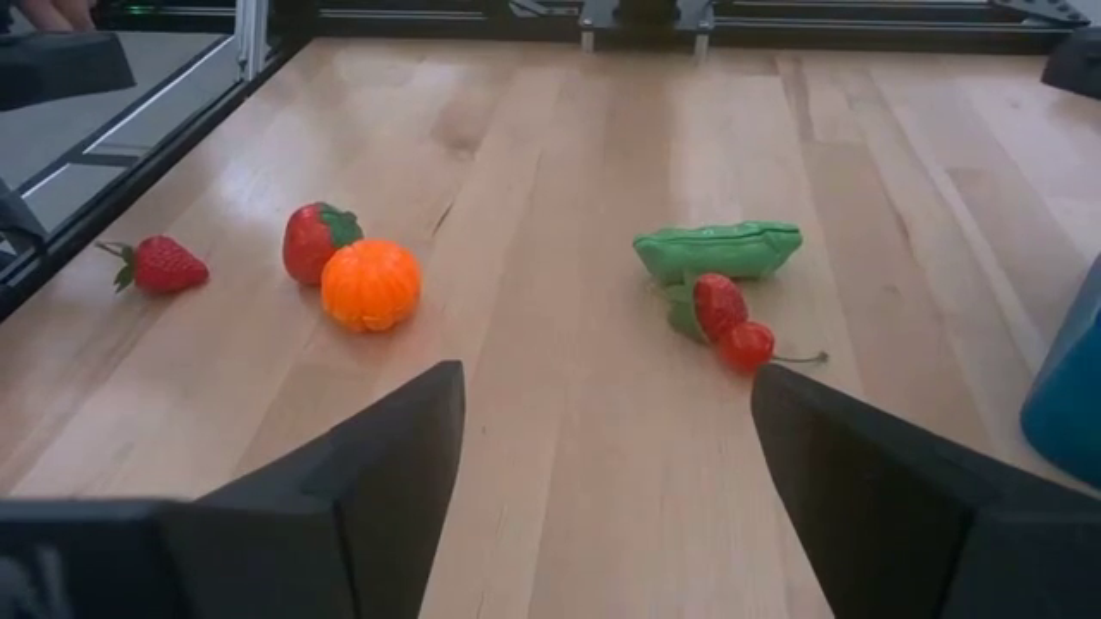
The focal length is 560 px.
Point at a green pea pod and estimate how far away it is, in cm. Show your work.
Pixel: (744, 250)
Edges: (642, 259), (801, 245)
Size in the image = √((801 − 642)² + (259 − 245)²) = 160 px
True size ≈ 9.1 cm
Distance from the camera = focal length × true size ÷ size in the image = 560 × 9.1 ÷ 160 = 31.9 cm
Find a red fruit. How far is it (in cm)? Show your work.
Pixel: (322, 229)
Edges: (287, 269), (342, 210)
Size in the image = √((342 − 287)² + (269 − 210)²) = 81 px
True size ≈ 4.6 cm
Distance from the camera = focal length × true size ÷ size in the image = 560 × 4.6 ÷ 81 = 31.8 cm
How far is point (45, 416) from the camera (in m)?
0.28
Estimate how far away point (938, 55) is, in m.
0.52
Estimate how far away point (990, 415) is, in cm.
25.8
